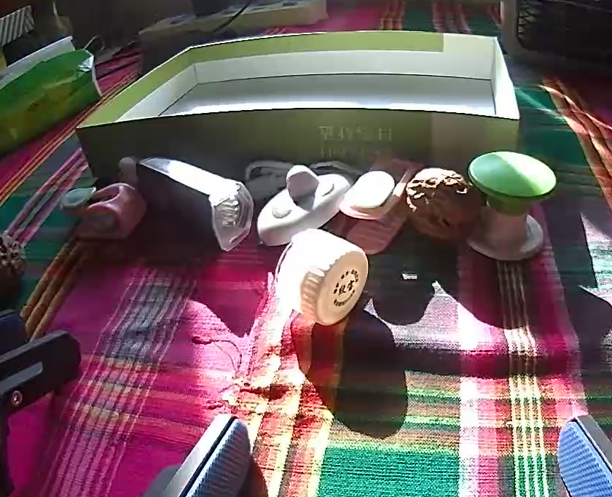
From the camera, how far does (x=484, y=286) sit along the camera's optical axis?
0.490 feet

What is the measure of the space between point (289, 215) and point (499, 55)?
0.594ft

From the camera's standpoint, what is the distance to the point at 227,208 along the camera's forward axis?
7.01 inches

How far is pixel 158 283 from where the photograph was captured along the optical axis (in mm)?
178

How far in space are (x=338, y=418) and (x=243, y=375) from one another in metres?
0.034

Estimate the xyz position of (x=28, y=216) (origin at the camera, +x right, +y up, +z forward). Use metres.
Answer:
(-0.184, 0.026, 0.254)

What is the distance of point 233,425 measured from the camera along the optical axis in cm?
10.4

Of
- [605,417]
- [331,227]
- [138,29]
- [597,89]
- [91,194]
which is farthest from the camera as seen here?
[138,29]

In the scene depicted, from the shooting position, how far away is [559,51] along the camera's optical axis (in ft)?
0.974

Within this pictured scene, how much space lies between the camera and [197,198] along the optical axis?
0.178 meters

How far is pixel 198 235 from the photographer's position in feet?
0.632

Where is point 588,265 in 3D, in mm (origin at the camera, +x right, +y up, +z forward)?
(108, -4, 149)

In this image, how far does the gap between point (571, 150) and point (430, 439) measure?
0.188 m

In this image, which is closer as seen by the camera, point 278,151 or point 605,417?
point 605,417

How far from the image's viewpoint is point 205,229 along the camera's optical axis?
18.3cm

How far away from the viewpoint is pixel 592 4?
26.1 centimetres

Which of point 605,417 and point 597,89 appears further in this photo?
point 597,89

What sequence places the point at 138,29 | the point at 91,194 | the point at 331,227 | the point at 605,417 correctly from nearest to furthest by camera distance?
the point at 605,417
the point at 331,227
the point at 91,194
the point at 138,29

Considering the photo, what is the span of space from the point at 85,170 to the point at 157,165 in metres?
0.113

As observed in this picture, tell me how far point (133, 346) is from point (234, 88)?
240 millimetres

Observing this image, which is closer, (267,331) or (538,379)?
(538,379)

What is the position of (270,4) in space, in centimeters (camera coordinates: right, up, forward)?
(-6.0, 31.7, 52.4)

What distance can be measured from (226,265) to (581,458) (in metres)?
0.143
